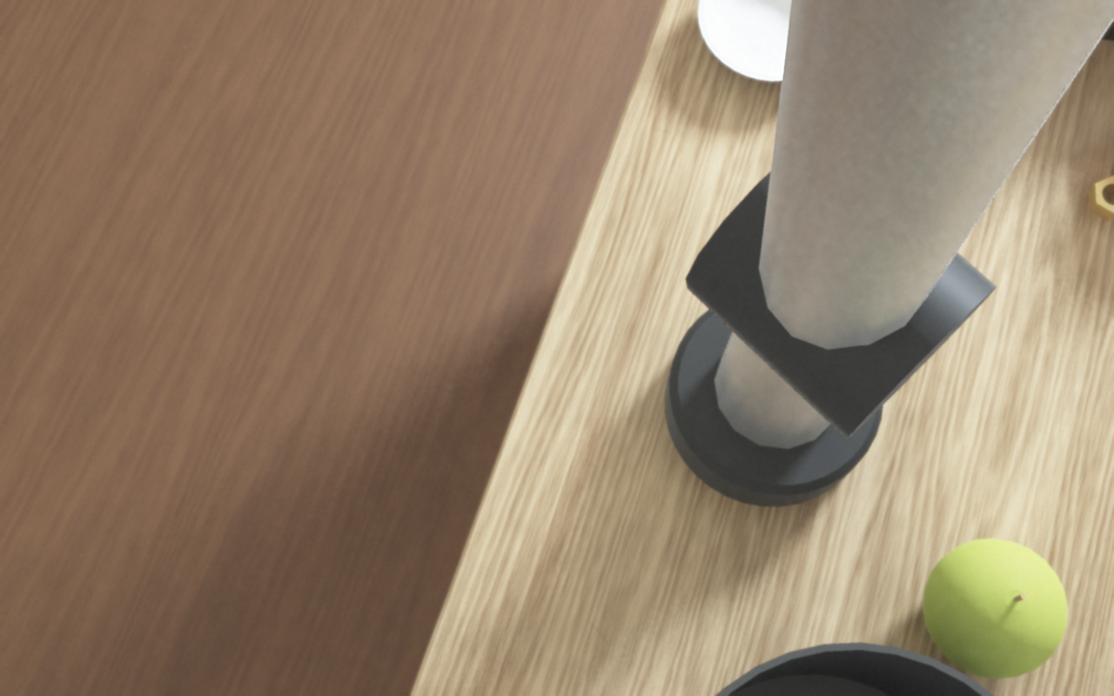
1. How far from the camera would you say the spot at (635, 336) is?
0.665 m
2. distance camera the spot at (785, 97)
0.303 m
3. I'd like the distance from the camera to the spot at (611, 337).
0.665 m
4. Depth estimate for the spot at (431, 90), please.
1.627 m
